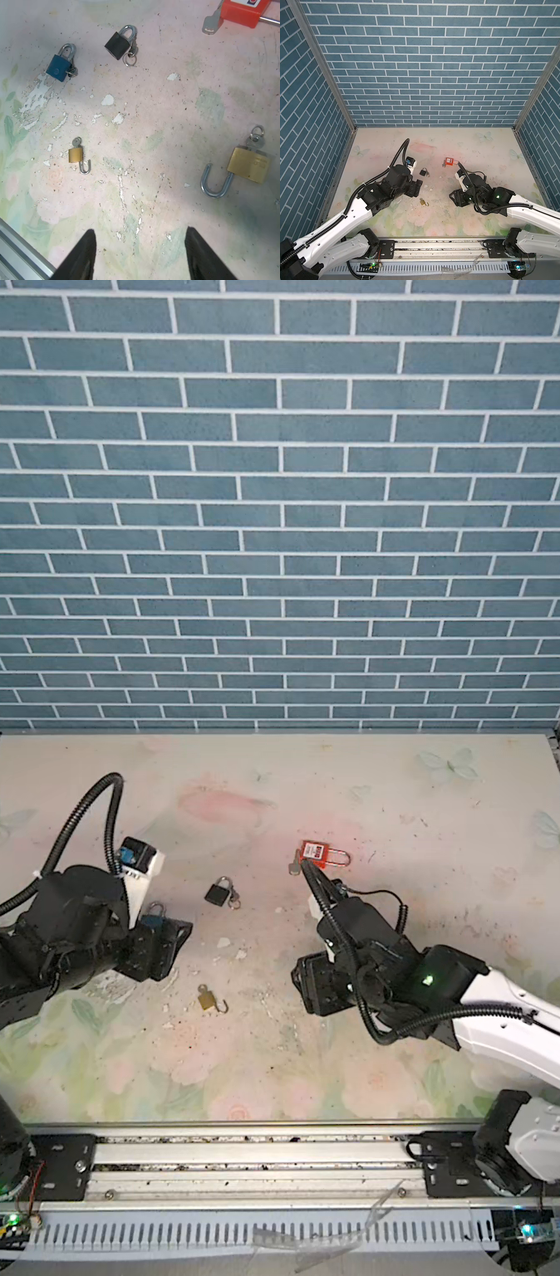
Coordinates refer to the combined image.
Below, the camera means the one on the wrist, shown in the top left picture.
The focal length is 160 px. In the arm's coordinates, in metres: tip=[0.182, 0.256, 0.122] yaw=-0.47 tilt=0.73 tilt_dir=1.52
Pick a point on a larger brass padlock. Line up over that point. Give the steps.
Larger brass padlock: at (248, 167)
Where the gripper would land: (167, 206)
Offset right in the picture ≈ 0.090 m
Offset up in the picture ≈ 0.042 m
Picture right, in the arm's axes = (cos(yaw), sin(yaw)) = (cos(-0.47), sin(-0.47)) = (0.892, -0.453)
Picture up, in the arm's axes = (-sin(yaw), cos(yaw)) = (0.453, 0.892)
Move = offset right × picture right + offset up × picture up = 0.090 × (0.892, -0.453) + 0.042 × (0.453, 0.892) = (0.099, -0.003) m
New position = tip + move = (0.182, 0.256) + (0.099, -0.003) = (0.281, 0.253) m
Distance to move = √(0.099² + (-0.003)²) = 0.099 m
Already lined up (within 0.02 m)? 0.099 ≥ 0.02, so no
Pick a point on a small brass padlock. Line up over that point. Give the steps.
Small brass padlock: at (75, 155)
Where the gripper would land: (167, 206)
Offset right in the picture ≈ -0.133 m
Offset up in the picture ≈ 0.064 m
Picture right, in the arm's axes = (cos(yaw), sin(yaw)) = (cos(-0.47), sin(-0.47)) = (0.892, -0.453)
Picture up, in the arm's axes = (-sin(yaw), cos(yaw)) = (0.453, 0.892)
Move = offset right × picture right + offset up × picture up = -0.133 × (0.892, -0.453) + 0.064 × (0.453, 0.892) = (-0.090, 0.117) m
New position = tip + move = (0.182, 0.256) + (-0.090, 0.117) = (0.092, 0.373) m
Distance to move = √((-0.090)² + 0.117²) = 0.148 m
Already lined up (within 0.02 m)? 0.148 ≥ 0.02, so no
